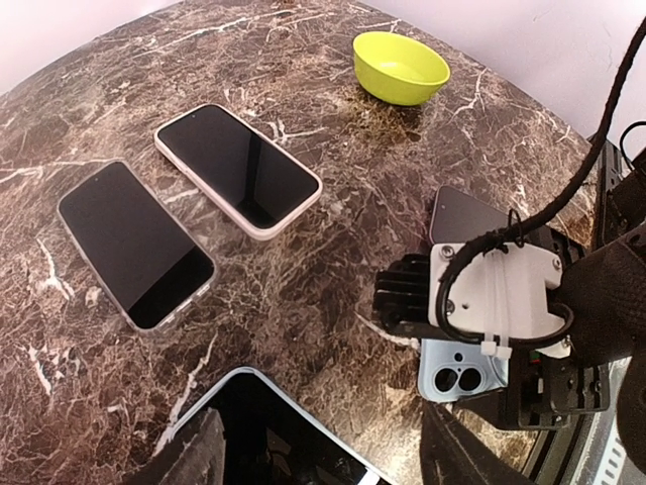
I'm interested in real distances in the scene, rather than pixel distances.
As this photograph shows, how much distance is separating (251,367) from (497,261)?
0.157 metres

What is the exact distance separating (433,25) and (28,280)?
2.375ft

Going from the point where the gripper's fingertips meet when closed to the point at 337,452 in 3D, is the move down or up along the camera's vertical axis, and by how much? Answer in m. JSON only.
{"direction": "down", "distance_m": 0.069}

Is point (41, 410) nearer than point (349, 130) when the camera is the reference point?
Yes

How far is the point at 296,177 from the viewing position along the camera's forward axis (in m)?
0.276

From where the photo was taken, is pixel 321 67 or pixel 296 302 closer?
pixel 296 302

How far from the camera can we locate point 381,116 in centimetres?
35.1

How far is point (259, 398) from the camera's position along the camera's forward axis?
0.621ft

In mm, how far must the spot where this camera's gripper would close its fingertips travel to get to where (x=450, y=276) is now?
77

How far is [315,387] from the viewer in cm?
20.9

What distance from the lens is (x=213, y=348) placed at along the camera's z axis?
212 millimetres

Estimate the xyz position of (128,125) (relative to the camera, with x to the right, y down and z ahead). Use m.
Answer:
(-0.186, -0.118, 0.298)

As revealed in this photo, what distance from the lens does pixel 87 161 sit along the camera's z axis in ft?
0.889

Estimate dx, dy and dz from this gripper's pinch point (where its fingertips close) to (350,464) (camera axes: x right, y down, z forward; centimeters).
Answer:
(1.9, 7.6, 8.4)

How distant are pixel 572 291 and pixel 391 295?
90 millimetres

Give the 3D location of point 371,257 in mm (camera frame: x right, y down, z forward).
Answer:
(44, 10, 263)

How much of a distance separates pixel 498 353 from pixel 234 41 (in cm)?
45.1

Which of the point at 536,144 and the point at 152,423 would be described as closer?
the point at 152,423

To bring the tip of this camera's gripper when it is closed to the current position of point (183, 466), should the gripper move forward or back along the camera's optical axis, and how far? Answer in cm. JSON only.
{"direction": "back", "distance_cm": 2.9}

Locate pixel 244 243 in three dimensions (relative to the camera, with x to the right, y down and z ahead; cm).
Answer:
(-5.2, -0.1, 25.3)

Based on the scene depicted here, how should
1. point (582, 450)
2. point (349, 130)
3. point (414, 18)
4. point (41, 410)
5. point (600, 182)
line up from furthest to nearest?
point (414, 18)
point (600, 182)
point (349, 130)
point (582, 450)
point (41, 410)

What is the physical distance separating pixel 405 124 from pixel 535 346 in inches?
11.33

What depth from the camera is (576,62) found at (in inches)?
16.23

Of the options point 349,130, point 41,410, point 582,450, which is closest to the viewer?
point 41,410

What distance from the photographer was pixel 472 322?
0.126 m

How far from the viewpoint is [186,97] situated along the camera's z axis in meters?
0.328

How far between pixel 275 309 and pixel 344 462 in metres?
0.110
